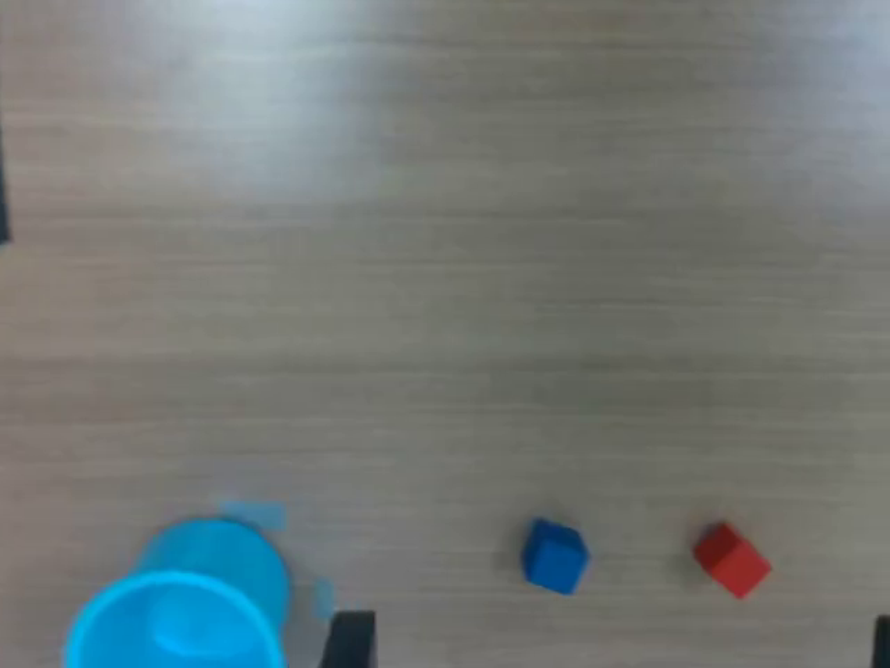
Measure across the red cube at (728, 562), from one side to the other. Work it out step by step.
Actual size ≈ 2.6 cm
Edge pixels: (713, 577), (749, 542)
Apparent size = sqrt((749 - 713)^2 + (577 - 542)^2) = 50 px
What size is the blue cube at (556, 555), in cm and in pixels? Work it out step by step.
Actual size ≈ 3.5 cm
Edge pixels: (545, 586), (567, 526)
Apparent size = sqrt((567 - 545)^2 + (586 - 526)^2) = 64 px
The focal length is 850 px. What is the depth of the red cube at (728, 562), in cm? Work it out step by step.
Distance = focal length * actual size / apparent size = 850 * 2.6 / 50 = 44.2 cm
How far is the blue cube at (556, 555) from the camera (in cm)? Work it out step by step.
Distance = focal length * actual size / apparent size = 850 * 3.5 / 64 = 46.5 cm
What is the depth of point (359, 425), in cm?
44.9
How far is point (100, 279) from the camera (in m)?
0.43
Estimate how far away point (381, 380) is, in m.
0.44
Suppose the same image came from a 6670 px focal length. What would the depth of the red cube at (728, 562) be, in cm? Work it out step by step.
Distance = focal length * actual size / apparent size = 6670 * 2.6 / 50 = 346.8 cm
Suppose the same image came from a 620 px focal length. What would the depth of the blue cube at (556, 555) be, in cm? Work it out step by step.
Distance = focal length * actual size / apparent size = 620 * 3.5 / 64 = 33.9 cm
